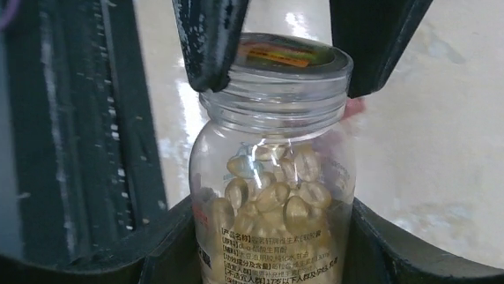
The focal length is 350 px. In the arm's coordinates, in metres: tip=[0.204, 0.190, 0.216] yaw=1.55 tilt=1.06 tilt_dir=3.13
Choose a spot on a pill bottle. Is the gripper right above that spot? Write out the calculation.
Pill bottle: at (272, 163)
Going straight down, the gripper lands at: (273, 195)
Offset right in the image ≈ 0.001 m
Offset up in the image ≈ 0.004 m
Image right, in the arm's axes = (cos(yaw), sin(yaw)) = (cos(1.55), sin(1.55)) = (0.021, 1.000)
Image up, in the arm's axes = (-sin(yaw), cos(yaw)) = (-1.000, 0.021)
Move = offset right * image right + offset up * image up = 0.001 * (0.021, 1.000) + 0.004 * (-1.000, 0.021) = (-0.004, 0.001) m
Target = tip + move = (0.204, 0.190) + (-0.004, 0.001) = (0.200, 0.191) m
Distance to move = sqrt((-0.004)^2 + 0.001^2) = 0.004 m
Lined up (within 0.02 m)? 0.004 < 0.02, so yes
